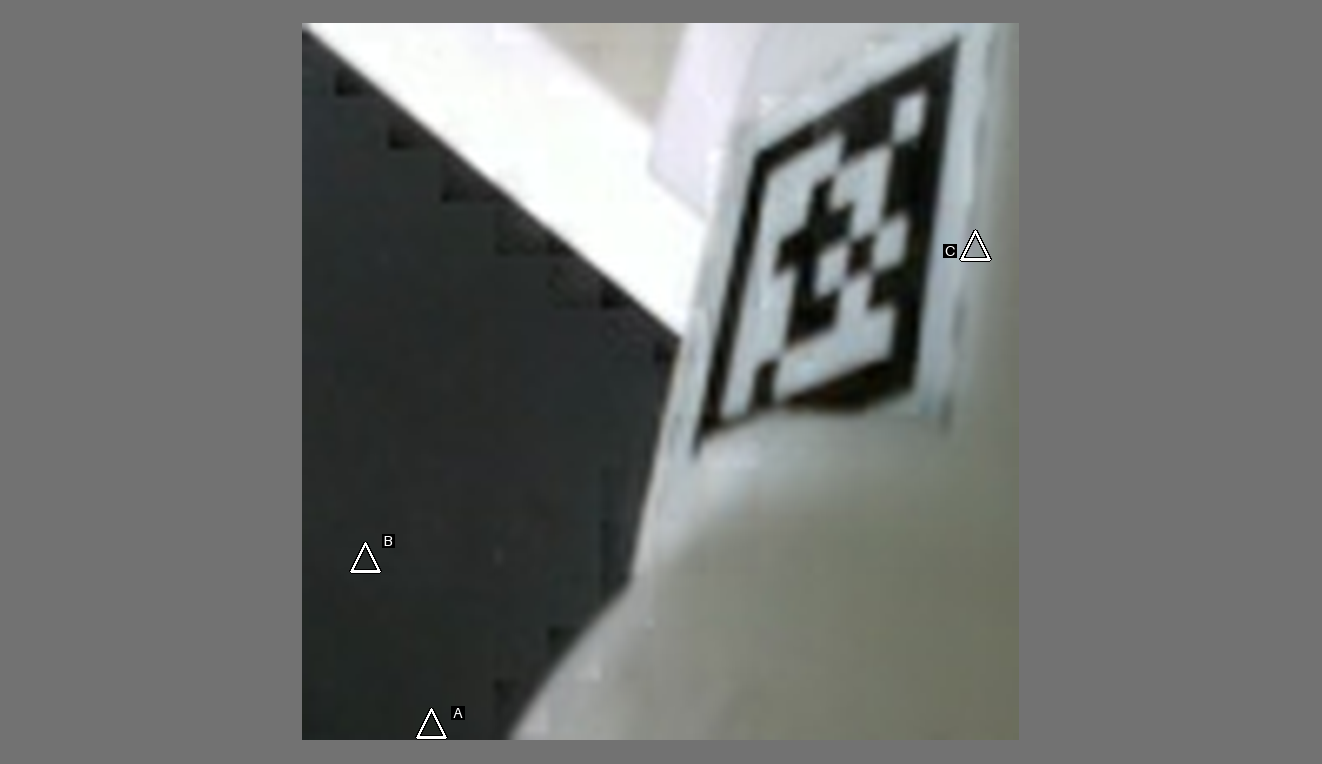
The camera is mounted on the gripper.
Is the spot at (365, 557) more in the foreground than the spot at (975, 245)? no
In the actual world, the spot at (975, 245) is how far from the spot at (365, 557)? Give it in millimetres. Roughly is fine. 226
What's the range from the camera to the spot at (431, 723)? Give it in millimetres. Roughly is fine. 304
